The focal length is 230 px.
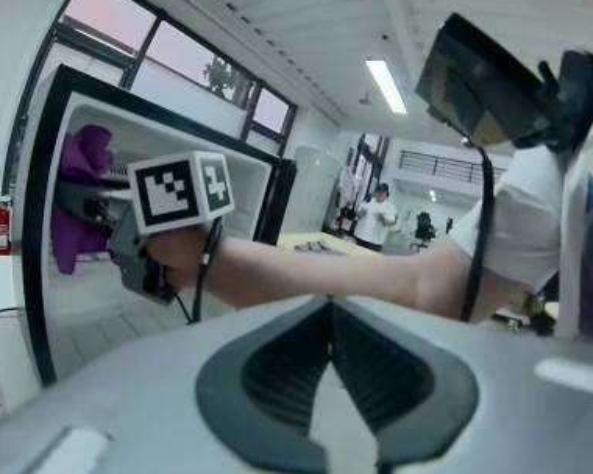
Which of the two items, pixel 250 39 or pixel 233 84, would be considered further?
pixel 233 84

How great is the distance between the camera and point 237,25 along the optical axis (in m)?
1.689

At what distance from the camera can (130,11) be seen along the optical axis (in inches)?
48.87

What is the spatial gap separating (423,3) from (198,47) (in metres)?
2.147

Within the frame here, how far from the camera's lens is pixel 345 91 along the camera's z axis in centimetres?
272.4

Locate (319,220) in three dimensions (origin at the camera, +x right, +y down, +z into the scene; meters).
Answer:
(0.355, -0.254, 3.724)

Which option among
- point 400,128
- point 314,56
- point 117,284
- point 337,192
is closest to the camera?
point 117,284

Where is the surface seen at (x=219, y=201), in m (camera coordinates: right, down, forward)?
(-0.076, -0.032, 0.225)

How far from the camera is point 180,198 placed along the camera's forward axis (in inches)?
7.54

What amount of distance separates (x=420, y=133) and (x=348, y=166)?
4.376 feet

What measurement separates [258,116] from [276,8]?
1.465 meters

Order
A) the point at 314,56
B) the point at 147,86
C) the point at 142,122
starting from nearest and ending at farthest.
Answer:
1. the point at 142,122
2. the point at 147,86
3. the point at 314,56

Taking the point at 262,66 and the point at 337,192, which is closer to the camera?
the point at 262,66

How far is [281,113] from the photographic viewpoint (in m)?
3.109

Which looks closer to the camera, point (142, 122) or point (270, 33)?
point (142, 122)

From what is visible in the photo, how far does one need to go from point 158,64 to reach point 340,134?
9.671 feet

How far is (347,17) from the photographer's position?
1.339 m

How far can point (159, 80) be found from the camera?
179.0 cm

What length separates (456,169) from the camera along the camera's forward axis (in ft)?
10.842

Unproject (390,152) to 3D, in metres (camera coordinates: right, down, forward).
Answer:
(1.659, -1.460, 3.740)

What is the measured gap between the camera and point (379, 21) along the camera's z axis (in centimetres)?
125.7

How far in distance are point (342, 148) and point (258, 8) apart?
265.5cm

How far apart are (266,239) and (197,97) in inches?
96.99
